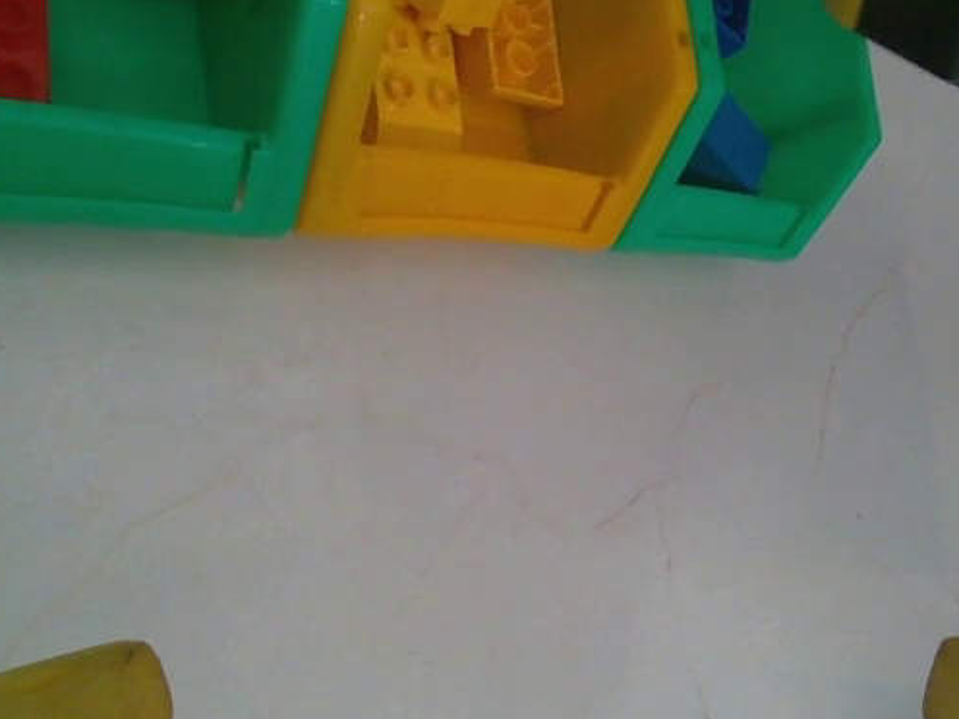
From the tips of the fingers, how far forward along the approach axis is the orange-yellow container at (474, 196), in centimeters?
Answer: 16.9 cm
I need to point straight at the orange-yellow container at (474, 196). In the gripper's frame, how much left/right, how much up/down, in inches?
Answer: left: 0.8 in, then up: 1.0 in
